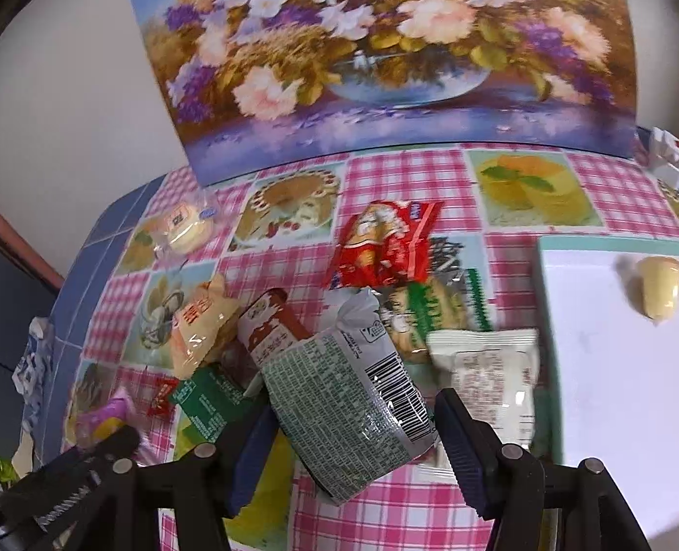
<question>i need the depth for point (428, 386)
Report lengths in centimeters.</question>
<answer>16.6 centimeters</answer>
<question>Depth to point (162, 528), please. Report lengths in centimeters.</question>
<answer>14.7 centimeters</answer>
<question>distance camera point (518, 116)
Report lengths in centimeters.</question>
<answer>25.0 centimeters</answer>
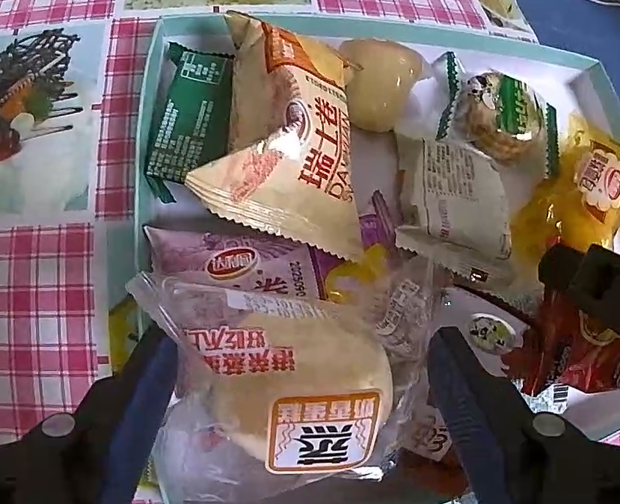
<question>i need the depth for point (16, 373)
Report lengths in centimeters.</question>
<answer>16.7 centimeters</answer>
<question>Depth to point (510, 62), please. Report lengths in centimeters.</question>
<answer>26.0 centimeters</answer>
<question>distance camera point (117, 259)
Report lengths in centimeters.</question>
<answer>19.2 centimeters</answer>
